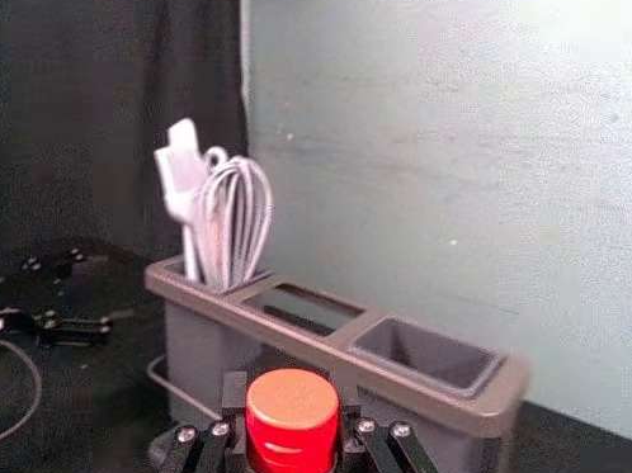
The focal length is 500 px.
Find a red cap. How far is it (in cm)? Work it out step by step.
Pixel: (292, 414)
Edge pixels: (246, 427), (339, 427)
Size in pixels = 339 − 246 = 93 px
Actual size ≈ 2.5 cm
Distance = focal length × actual size / size in pixels = 500 × 2.5 / 93 = 13.4 cm
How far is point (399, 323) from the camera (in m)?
0.280
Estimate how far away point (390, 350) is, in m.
0.285
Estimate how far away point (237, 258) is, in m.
0.345
